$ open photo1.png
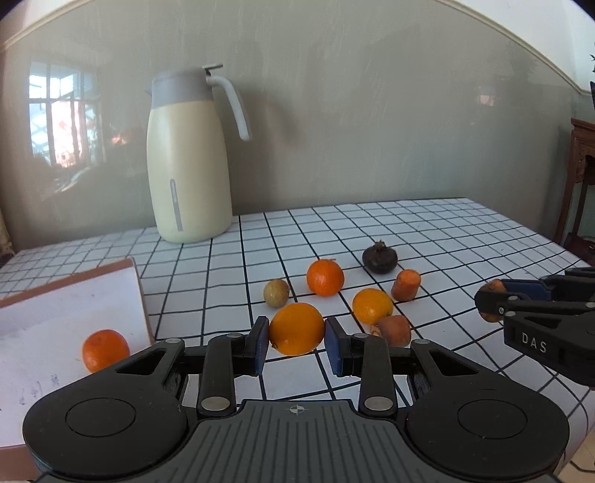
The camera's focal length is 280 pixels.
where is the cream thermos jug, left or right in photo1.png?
left
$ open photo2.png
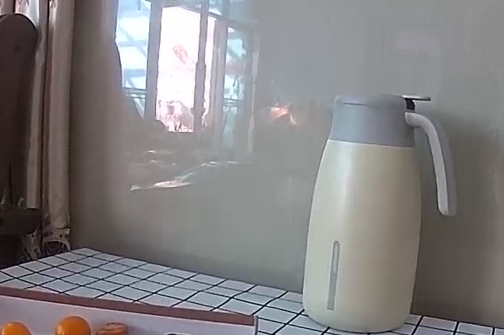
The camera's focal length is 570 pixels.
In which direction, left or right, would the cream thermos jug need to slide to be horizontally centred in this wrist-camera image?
left
